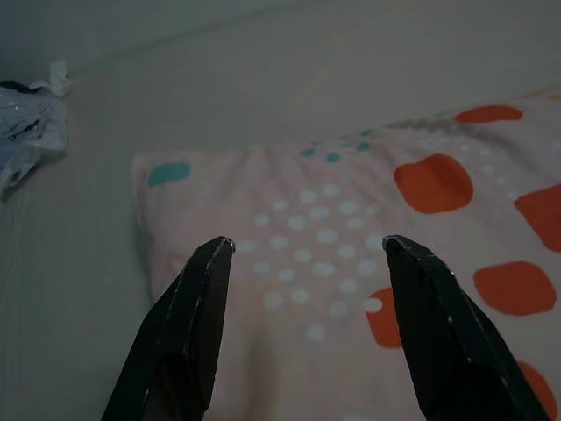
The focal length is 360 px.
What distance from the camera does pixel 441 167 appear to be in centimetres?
32.6

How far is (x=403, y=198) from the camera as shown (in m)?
0.315

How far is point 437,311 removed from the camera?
78 mm

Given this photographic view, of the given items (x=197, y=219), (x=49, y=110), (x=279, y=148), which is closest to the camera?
(x=197, y=219)

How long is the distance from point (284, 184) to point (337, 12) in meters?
0.655

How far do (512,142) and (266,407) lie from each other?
12.04 inches

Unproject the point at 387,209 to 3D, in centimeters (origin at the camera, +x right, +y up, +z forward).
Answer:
(9.1, 0.0, 31.1)

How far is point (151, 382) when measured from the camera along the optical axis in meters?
0.062

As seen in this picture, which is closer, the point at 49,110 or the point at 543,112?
the point at 543,112

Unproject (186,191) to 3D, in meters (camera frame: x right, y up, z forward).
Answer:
(-0.094, 0.017, 0.349)

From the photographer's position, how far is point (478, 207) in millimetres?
293

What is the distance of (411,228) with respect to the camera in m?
0.295

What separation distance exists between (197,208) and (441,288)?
0.279m

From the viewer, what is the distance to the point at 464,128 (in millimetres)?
354

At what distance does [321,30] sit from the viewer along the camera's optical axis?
796mm

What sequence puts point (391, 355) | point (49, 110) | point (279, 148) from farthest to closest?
point (49, 110), point (279, 148), point (391, 355)

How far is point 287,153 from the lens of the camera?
1.266ft

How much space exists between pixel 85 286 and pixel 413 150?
18.05 inches

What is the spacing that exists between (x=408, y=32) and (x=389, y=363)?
750 millimetres

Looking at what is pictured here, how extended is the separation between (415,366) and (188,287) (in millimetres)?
59

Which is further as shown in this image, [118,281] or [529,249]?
[118,281]

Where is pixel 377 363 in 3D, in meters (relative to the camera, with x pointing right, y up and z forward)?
(0.064, -0.104, 0.240)

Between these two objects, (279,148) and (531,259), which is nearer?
(531,259)
